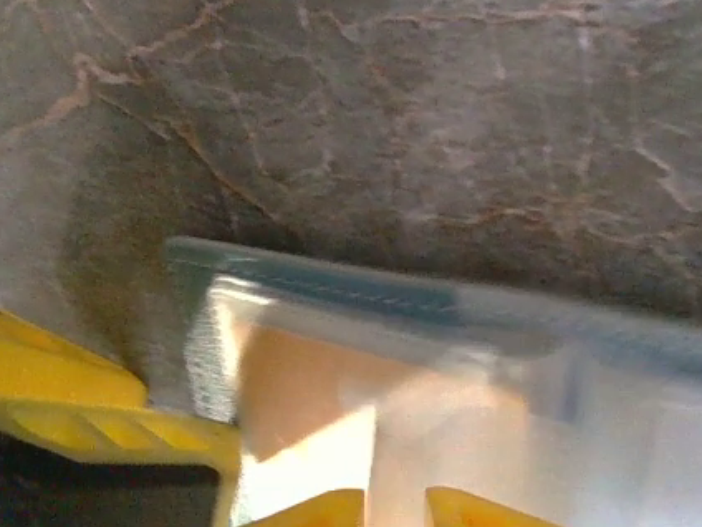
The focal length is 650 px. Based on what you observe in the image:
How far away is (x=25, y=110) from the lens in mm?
131

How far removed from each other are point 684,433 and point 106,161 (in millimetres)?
114

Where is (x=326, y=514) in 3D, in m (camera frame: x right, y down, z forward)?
(-0.003, 0.031, 0.080)

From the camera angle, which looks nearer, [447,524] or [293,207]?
[447,524]

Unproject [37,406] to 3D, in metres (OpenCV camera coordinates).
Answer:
(-0.045, 0.021, 0.096)

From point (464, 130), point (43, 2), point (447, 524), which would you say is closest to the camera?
point (447, 524)

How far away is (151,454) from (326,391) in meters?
0.035

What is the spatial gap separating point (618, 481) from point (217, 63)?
0.318 feet

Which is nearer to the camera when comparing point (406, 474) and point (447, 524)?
point (447, 524)

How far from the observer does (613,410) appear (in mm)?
103

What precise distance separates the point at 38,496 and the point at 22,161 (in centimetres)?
8.5

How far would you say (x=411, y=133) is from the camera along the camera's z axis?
0.102 meters

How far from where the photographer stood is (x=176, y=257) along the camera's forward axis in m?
0.131

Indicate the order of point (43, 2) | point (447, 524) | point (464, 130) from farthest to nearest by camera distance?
point (43, 2) → point (464, 130) → point (447, 524)

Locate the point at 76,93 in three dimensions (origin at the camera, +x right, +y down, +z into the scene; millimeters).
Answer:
(-51, -32, 124)

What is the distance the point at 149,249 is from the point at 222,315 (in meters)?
0.020

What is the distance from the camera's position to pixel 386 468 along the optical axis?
12.2 cm

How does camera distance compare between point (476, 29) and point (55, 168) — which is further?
point (55, 168)

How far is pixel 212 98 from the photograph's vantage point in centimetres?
11.3

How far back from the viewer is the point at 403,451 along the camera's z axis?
0.119 meters

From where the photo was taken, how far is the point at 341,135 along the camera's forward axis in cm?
10.6

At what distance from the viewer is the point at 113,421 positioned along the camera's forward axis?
0.342ft
